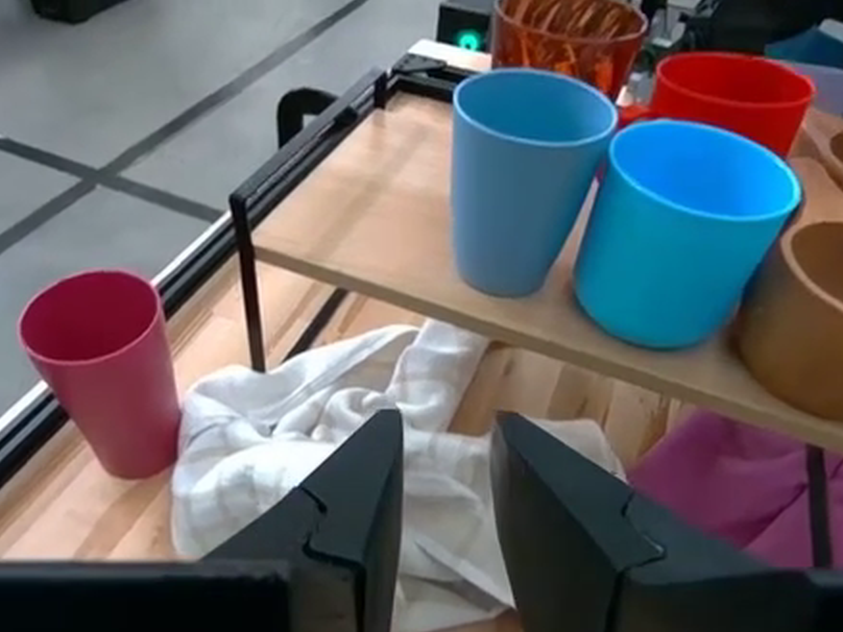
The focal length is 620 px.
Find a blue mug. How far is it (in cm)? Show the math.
Pixel: (534, 118)
Edges: (528, 293), (537, 69)
Span in pixels = sqrt((537 - 528)^2 + (293 - 69)^2) = 224 px
Real span ≈ 11.8 cm
Depth = focal length * real span / span in pixels = 620 * 11.8 / 224 = 32.7 cm
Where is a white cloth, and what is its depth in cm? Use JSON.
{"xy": [283, 398], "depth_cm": 45.0}
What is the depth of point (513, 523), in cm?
8.9
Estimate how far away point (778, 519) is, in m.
0.419
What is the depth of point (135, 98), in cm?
267.7
